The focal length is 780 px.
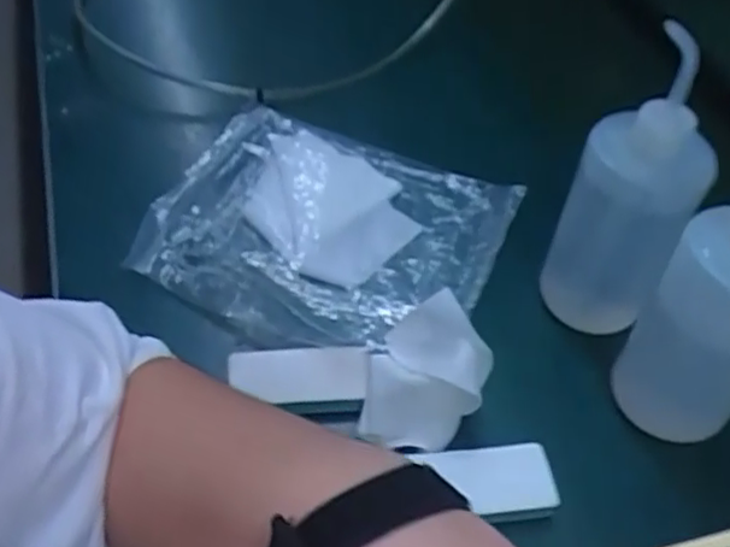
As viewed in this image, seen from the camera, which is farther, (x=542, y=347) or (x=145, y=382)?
(x=542, y=347)

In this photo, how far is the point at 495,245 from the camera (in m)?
0.581

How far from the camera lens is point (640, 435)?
0.496 metres

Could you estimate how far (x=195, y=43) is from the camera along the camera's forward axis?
152.2 cm

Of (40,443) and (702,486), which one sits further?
(702,486)

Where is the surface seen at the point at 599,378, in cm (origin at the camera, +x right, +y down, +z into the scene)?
(15.4, 6.9, 51.1)

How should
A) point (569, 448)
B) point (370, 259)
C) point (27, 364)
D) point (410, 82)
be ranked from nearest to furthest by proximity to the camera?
point (27, 364), point (569, 448), point (370, 259), point (410, 82)

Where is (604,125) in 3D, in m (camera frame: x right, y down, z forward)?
(0.142, -0.087, 0.461)

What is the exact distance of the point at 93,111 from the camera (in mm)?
679

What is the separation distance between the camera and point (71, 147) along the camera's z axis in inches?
26.10

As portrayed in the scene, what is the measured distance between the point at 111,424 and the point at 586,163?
290 millimetres

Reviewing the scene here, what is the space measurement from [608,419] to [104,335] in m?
0.319

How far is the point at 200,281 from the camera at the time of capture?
0.529 m

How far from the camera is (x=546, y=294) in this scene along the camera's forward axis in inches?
20.82

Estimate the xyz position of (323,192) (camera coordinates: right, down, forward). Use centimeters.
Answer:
(-3.2, -6.3, 59.8)

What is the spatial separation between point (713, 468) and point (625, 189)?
183mm

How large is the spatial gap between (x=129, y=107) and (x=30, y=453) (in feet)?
1.400

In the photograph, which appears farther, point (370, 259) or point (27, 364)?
point (370, 259)

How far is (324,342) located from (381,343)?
0.037 meters

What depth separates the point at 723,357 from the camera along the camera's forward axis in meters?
0.431

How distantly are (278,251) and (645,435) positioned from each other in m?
0.274

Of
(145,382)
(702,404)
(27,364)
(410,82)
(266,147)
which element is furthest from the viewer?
(410,82)

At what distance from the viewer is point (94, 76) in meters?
0.700
